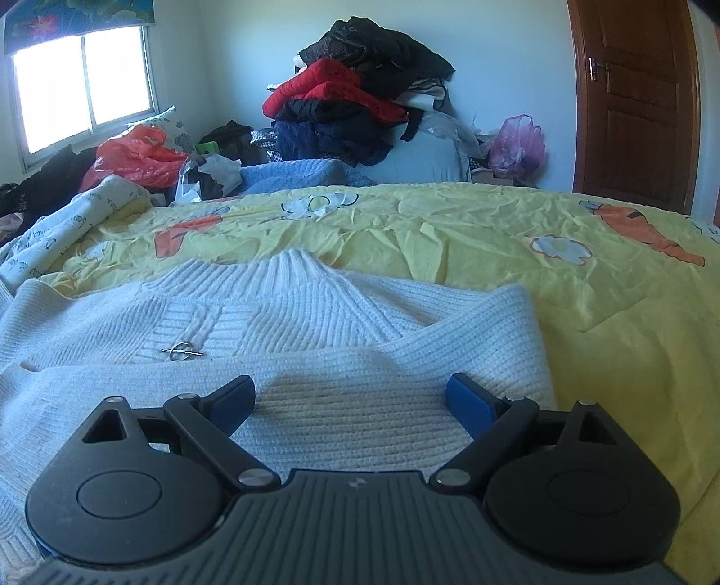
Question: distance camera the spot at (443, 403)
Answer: 0.122 m

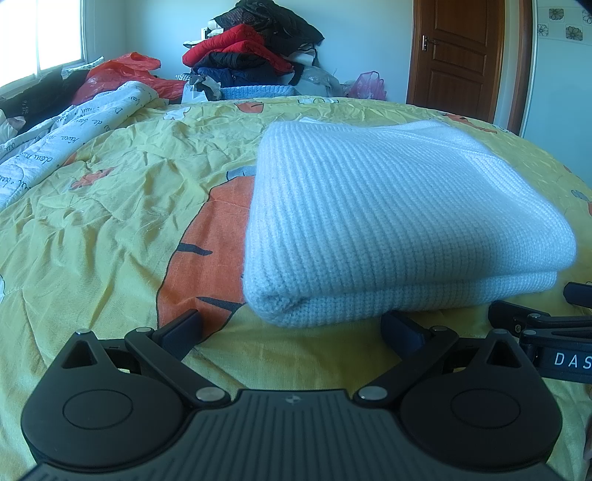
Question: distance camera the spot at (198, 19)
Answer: 1.684 m

